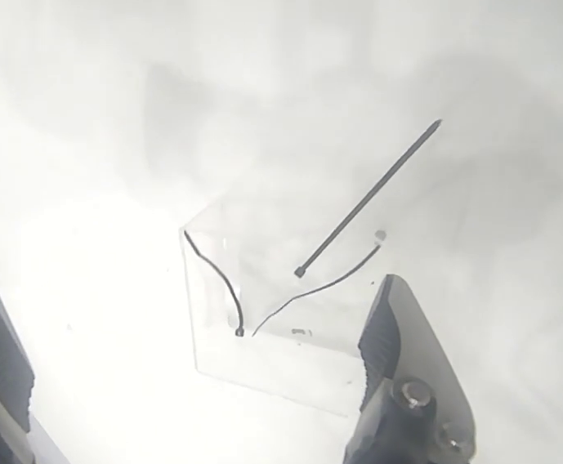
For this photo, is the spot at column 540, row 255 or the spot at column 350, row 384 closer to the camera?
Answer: The spot at column 540, row 255.
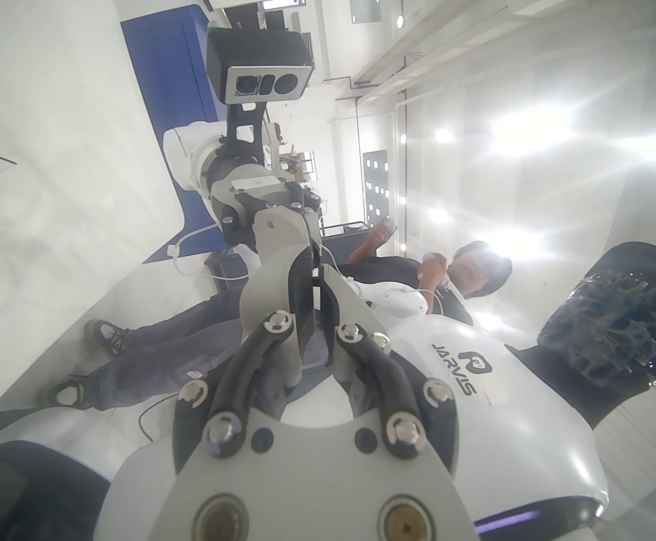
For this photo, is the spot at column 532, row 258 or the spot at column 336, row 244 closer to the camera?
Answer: The spot at column 336, row 244.
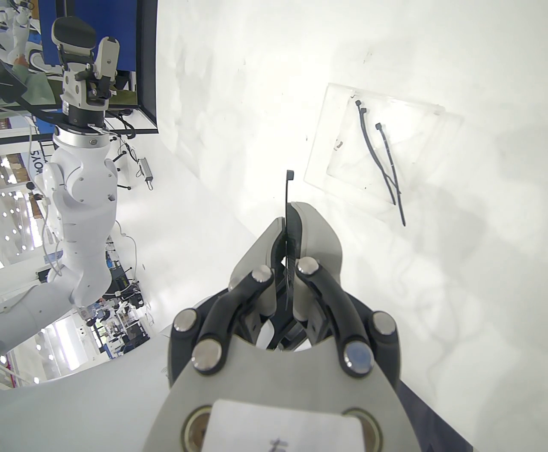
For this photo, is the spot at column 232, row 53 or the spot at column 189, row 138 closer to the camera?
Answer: The spot at column 232, row 53.
